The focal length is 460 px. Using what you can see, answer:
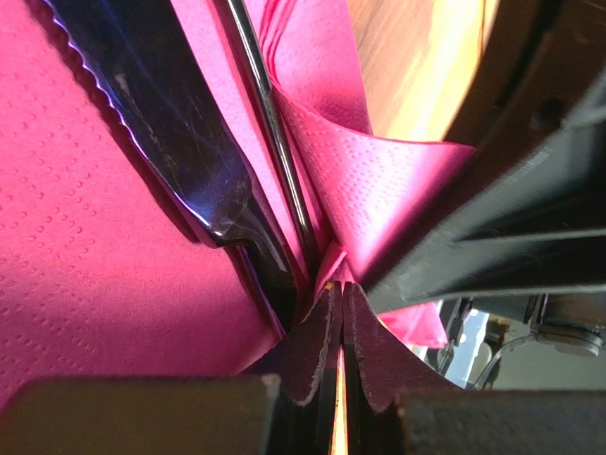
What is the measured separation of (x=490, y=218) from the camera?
123 millimetres

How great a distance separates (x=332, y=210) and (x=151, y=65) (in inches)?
2.52

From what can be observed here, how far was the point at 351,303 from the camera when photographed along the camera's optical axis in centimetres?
12.0

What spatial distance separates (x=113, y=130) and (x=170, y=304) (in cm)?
3.7

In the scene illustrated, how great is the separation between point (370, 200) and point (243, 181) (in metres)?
0.036

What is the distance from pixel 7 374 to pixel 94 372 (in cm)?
1.5

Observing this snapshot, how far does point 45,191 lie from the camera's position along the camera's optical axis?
0.067m

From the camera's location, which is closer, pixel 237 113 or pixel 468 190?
pixel 237 113

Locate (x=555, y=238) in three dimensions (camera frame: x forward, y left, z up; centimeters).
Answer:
(12.2, -7.1, -0.3)

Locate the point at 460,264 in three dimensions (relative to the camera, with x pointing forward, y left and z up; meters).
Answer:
(0.136, -0.048, -0.011)

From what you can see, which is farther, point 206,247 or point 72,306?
point 206,247

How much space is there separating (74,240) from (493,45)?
0.112m

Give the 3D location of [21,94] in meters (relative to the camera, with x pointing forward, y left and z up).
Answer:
(0.061, 0.036, 0.017)

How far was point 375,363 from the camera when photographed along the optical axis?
0.081m

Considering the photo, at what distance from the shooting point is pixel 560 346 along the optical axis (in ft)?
1.223

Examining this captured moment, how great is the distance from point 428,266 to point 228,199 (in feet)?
0.220

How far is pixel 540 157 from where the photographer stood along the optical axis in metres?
0.104

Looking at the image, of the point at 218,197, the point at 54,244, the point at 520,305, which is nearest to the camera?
the point at 54,244

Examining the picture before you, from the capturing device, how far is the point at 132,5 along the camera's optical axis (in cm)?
6.9

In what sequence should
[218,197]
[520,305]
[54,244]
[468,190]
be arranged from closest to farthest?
[54,244] → [218,197] → [468,190] → [520,305]

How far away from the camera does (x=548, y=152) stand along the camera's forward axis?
0.337ft

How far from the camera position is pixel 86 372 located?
80mm

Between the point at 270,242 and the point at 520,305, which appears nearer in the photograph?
the point at 270,242
